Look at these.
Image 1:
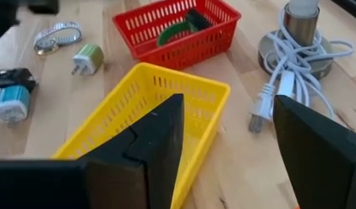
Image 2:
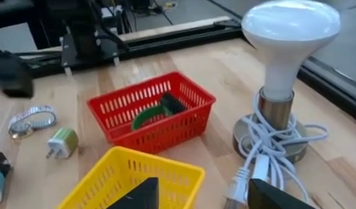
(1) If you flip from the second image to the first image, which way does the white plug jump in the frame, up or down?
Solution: up
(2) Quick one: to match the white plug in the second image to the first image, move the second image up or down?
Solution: up
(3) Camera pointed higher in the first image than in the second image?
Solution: no
